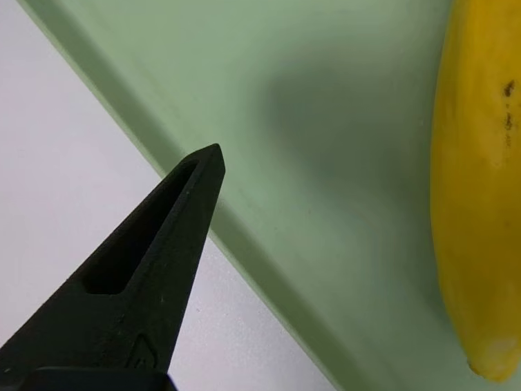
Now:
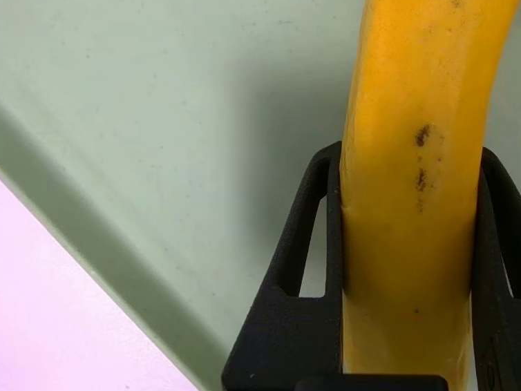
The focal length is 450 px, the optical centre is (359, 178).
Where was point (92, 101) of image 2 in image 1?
[191, 70]
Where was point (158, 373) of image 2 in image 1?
[226, 295]
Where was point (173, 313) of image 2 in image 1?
[243, 243]
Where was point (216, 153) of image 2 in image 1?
[286, 112]
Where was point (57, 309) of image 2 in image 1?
hidden
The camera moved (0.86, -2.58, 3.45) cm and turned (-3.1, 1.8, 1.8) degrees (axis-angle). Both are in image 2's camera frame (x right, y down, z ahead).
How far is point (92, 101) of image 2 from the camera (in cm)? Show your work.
Match in image 1: (191, 70)
Lens distortion: small
Corrected for the turn = (191, 70) rotated by (3.1, -1.8, -1.8) degrees = (168, 48)
Shift in x = 168 - 92 = 76 px
Pixels from centre = 168 - 359 = -191 px
Depth = (focal length * move right - pixels from centre * move ahead) / shift = (450 * 0.86 - (-191) * 3.45) / 76 = (387 - (-658.95)) / 76 = 1045.95 / 76 = 13.8 cm
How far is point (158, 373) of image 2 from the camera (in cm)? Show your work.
Match in image 1: (226, 295)
Lens distortion: small
Corrected for the turn = (226, 295) rotated by (3.1, -1.8, -1.8) degrees = (216, 275)
Shift in y = 275 - 373 = -98 px
Pixels from centre = 275 - 178 = 97 px
Depth = (focal length * move down - pixels from centre * move ahead) / shift = (450 * (-2.58) - 97 * 3.45) / (-98) = (-1161 - 334.65) / (-98) = -1495.65 / (-98) = 15.3 cm
